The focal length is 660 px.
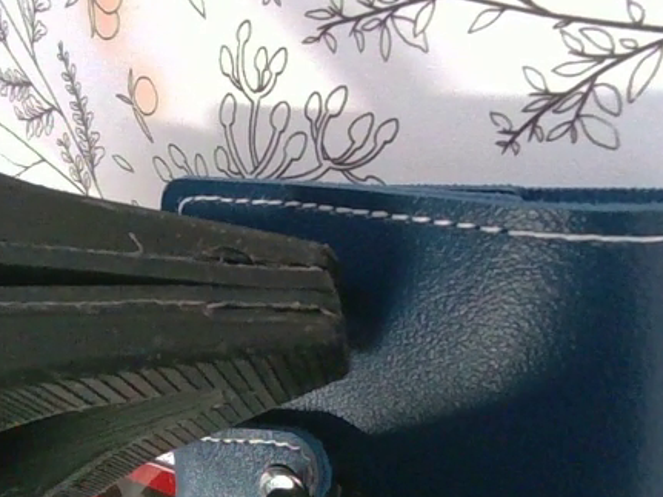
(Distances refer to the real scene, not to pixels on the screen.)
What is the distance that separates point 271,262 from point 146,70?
0.061 metres

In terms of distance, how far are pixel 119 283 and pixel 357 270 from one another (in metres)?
0.029

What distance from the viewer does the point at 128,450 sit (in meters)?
0.085

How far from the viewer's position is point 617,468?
70 mm

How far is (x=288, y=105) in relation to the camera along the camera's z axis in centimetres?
10.1

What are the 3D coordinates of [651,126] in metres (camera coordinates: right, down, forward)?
(0.034, -0.013, 0.072)

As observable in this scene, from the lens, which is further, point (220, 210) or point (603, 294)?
point (220, 210)

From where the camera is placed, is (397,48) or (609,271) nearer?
(609,271)

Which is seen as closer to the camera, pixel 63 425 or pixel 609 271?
pixel 609 271

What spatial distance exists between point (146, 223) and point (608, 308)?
1.93 inches

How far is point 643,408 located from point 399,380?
0.092 feet

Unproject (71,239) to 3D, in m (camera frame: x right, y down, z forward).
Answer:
(-0.027, -0.001, 0.068)

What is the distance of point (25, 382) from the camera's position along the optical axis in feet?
0.198

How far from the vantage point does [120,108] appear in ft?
0.413

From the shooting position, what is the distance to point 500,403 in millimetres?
75

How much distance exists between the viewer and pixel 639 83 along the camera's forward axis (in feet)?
0.234

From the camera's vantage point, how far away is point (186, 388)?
71 mm

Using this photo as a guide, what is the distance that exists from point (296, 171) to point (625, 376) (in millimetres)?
56

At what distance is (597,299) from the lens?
6.7 cm

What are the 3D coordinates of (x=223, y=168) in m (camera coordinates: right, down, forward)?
(-0.018, -0.013, 0.113)

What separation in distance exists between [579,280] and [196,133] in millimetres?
72
